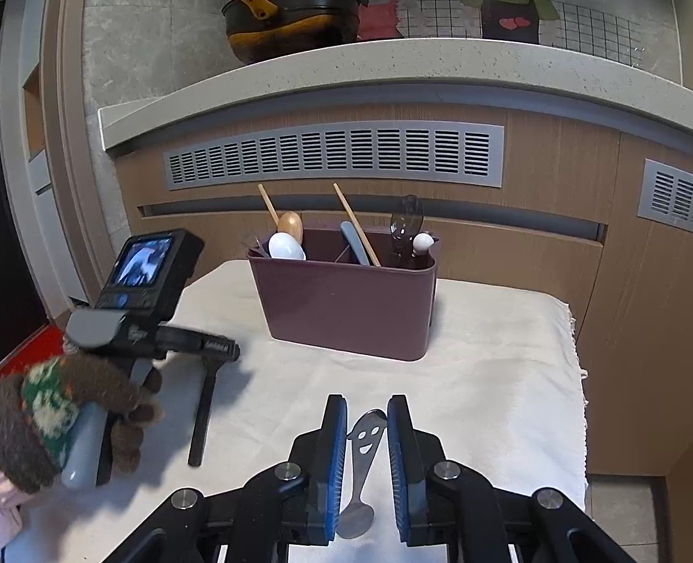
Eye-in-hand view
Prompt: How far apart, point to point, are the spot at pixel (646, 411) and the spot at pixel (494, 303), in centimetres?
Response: Around 41.6 centimetres

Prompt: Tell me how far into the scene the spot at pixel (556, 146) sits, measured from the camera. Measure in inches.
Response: Around 13.2 inches

